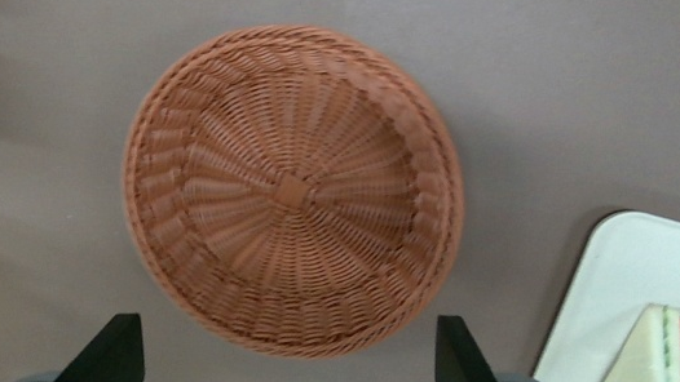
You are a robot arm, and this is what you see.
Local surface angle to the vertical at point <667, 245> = 89°
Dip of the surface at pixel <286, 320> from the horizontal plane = 56°
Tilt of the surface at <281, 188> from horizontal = 2°
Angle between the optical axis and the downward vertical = 18°
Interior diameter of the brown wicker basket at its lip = 274 mm
